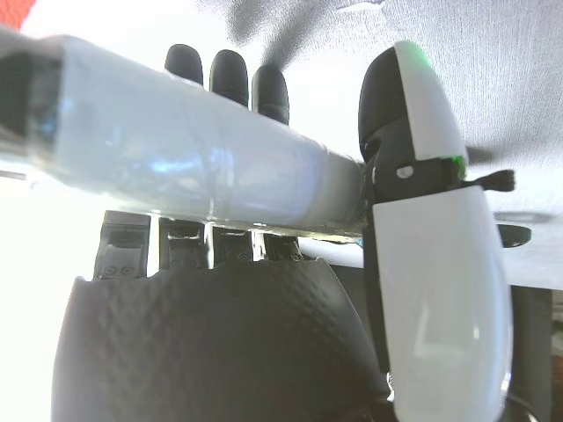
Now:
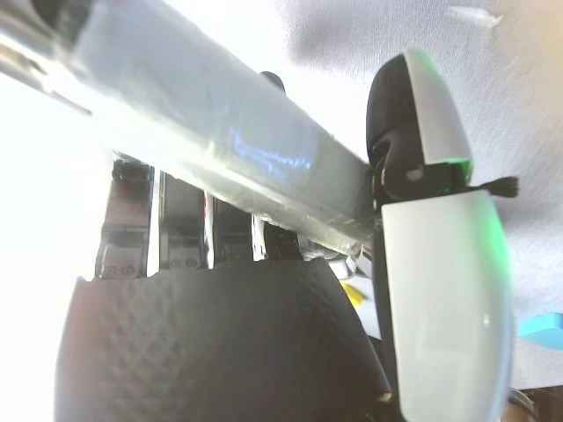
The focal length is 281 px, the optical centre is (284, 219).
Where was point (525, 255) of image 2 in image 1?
[536, 178]
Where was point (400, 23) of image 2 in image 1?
[305, 35]
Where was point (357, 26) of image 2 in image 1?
[273, 49]
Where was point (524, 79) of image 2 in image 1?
[438, 38]
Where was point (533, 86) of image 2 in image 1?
[450, 41]
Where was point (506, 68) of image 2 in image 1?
[416, 35]
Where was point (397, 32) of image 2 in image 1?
[306, 42]
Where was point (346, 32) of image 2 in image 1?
[267, 57]
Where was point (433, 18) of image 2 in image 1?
[328, 21]
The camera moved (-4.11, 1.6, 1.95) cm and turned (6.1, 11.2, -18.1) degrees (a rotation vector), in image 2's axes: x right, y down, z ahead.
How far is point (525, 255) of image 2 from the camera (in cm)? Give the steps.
Same point in image 1: (536, 178)
Lens distortion: too large to triangulate
Depth by eye: about 18.9 cm
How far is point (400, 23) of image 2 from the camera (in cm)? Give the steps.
Same point in image 1: (305, 35)
Lens distortion: too large to triangulate
Depth by eye: about 11.3 cm
